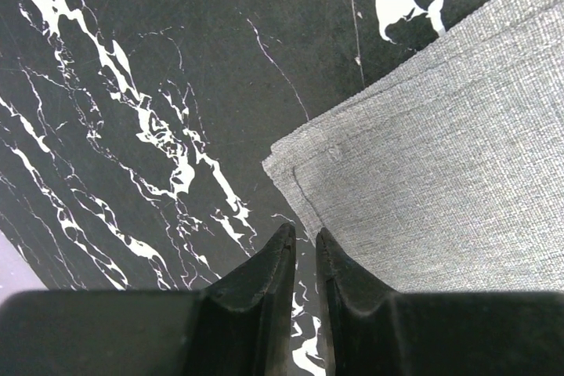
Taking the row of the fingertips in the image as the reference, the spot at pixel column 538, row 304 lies below it.
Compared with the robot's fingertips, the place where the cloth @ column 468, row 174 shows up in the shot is higher.
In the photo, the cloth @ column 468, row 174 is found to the right of the gripper.
